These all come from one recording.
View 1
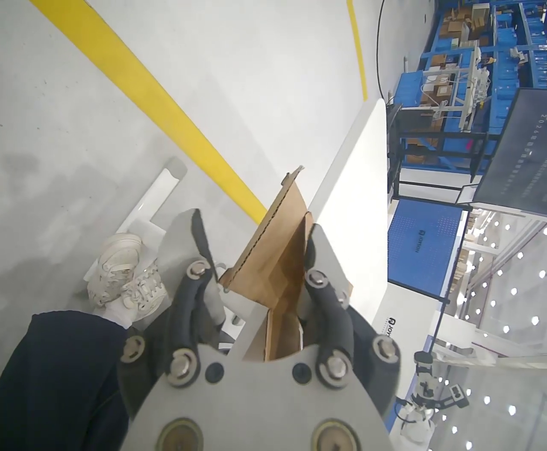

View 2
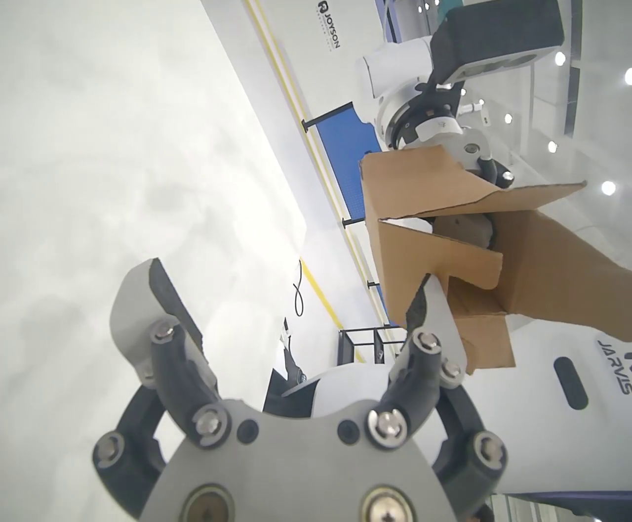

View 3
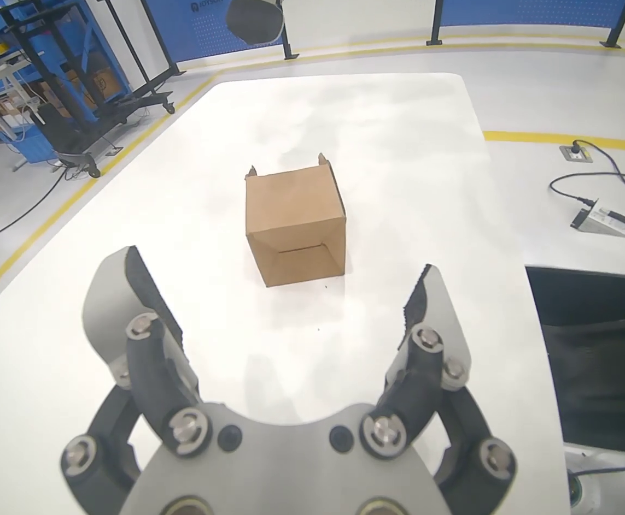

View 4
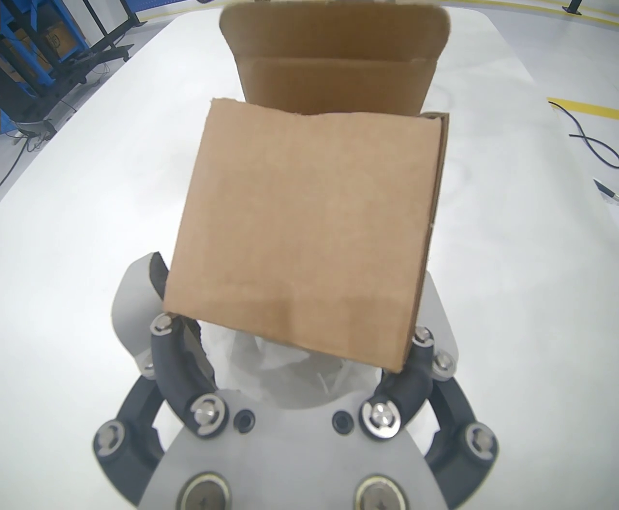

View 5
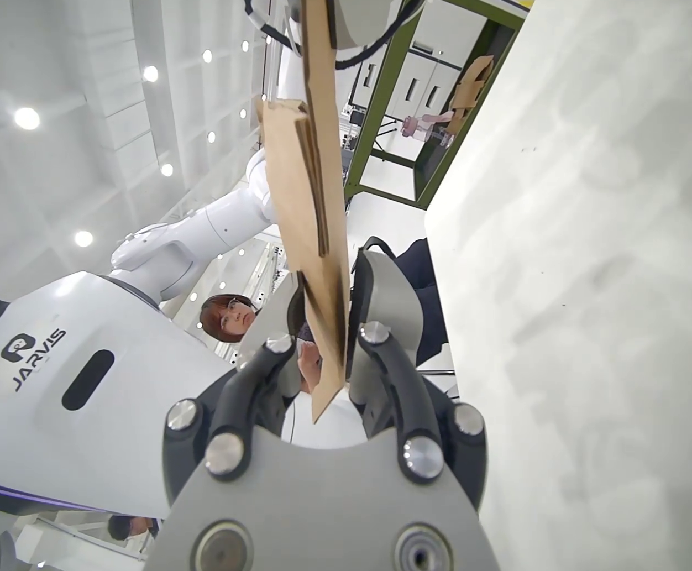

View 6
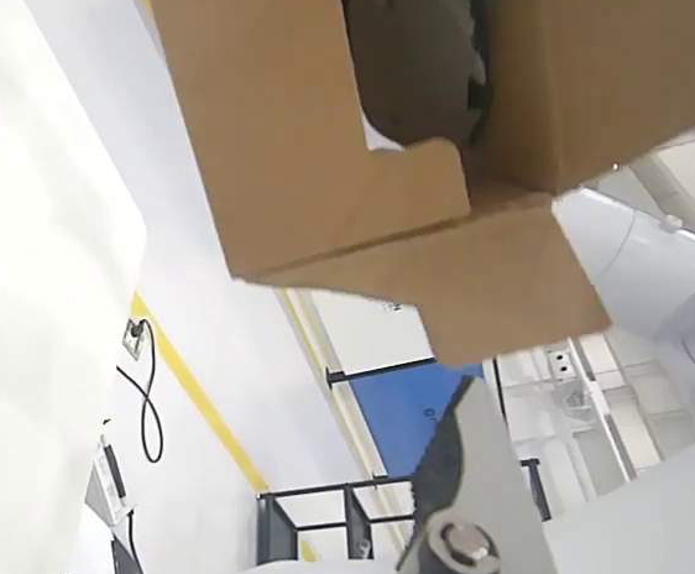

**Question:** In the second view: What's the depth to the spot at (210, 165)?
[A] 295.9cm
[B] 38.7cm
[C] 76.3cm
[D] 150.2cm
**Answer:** B

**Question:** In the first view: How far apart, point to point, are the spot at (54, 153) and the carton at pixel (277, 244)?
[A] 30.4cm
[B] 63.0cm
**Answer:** B

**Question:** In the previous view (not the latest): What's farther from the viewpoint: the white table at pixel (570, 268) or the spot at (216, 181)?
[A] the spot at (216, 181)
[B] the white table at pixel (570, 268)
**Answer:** A

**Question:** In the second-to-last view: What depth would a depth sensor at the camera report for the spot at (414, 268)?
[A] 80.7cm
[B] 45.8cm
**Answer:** A

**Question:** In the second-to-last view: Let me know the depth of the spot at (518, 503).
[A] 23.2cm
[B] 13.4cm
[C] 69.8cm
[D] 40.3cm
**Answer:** A

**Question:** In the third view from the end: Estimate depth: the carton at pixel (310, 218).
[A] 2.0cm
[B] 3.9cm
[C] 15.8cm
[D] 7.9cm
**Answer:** D

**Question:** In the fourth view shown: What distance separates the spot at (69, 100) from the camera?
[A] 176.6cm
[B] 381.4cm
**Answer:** A

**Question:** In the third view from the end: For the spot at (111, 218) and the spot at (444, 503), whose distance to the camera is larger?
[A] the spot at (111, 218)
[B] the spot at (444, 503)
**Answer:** A

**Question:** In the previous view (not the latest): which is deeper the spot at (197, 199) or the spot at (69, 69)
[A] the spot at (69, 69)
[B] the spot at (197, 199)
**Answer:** B

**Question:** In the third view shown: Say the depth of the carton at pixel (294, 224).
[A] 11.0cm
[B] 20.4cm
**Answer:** B

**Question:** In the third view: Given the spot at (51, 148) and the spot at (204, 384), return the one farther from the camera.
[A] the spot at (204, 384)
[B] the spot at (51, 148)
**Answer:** B

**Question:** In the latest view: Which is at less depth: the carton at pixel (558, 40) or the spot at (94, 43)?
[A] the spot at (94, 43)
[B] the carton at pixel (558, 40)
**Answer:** B

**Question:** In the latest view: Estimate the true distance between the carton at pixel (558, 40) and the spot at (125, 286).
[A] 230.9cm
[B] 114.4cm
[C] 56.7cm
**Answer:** C

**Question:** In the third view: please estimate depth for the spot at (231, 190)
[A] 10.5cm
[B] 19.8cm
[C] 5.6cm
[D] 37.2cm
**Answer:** D

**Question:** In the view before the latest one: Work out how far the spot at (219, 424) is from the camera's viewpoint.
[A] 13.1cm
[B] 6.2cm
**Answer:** B

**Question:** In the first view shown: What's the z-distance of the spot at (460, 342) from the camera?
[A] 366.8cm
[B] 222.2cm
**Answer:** A

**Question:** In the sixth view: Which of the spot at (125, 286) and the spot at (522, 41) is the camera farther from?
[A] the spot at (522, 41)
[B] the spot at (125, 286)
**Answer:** B

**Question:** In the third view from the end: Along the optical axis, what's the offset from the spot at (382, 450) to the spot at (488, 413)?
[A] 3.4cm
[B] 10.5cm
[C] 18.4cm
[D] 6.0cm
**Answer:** D

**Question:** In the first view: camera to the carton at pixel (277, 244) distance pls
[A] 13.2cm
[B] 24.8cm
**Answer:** A

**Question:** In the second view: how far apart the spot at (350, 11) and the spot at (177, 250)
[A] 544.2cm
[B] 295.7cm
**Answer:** B

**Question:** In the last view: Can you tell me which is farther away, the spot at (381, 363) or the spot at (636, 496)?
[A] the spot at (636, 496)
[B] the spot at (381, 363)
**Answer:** B

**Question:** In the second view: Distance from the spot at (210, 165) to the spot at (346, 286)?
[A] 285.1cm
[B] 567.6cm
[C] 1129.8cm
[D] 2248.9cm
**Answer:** A

